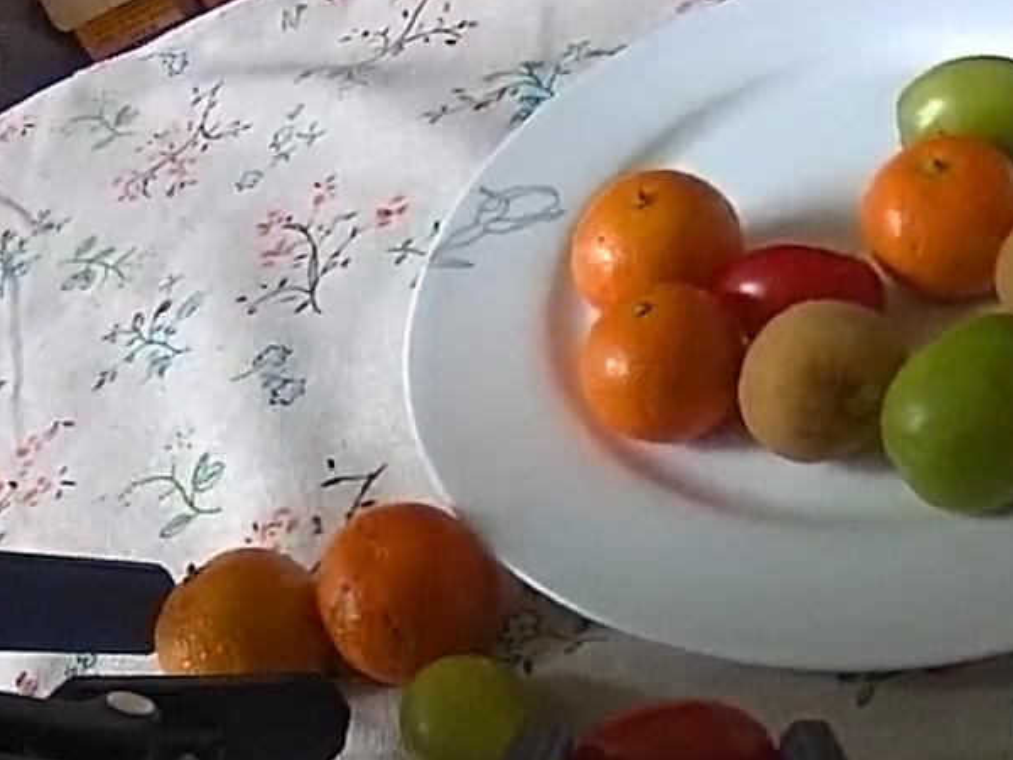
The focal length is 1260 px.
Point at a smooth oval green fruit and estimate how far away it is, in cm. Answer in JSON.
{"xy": [981, 411], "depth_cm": 18.9}
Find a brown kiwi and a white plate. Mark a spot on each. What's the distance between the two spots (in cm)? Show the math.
Brown kiwi: at (821, 365), depth ≈ 20.6 cm
White plate: at (699, 548), depth ≈ 20.8 cm
Gap in the image plane ≈ 3.6 cm
Depth gap = 20.8 − 20.6 = 0.2 cm
Distance = √(gap in the image plane² + depth gap²) = √(3.6² + 0.2²) = 3.6 cm
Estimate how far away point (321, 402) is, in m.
0.279
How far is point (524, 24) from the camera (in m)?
0.367
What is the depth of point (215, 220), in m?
0.354
